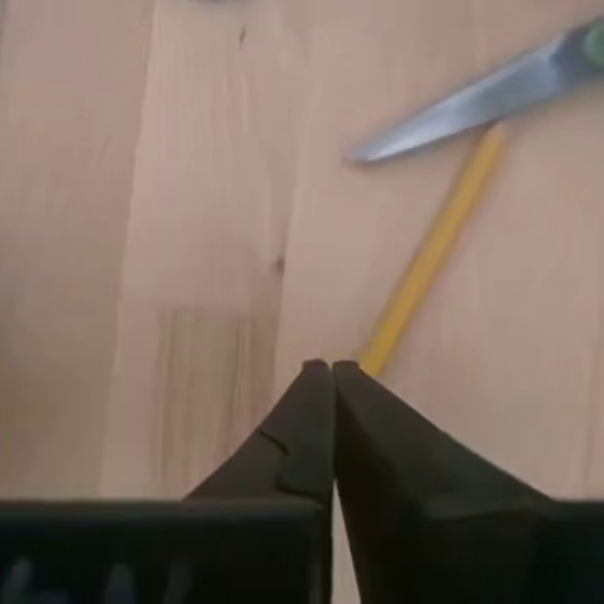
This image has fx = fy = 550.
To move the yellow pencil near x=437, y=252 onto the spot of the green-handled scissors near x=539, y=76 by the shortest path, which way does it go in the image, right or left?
right
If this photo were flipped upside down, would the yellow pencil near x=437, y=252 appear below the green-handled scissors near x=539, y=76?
no
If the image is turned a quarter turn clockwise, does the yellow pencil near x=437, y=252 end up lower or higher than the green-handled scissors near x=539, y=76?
higher
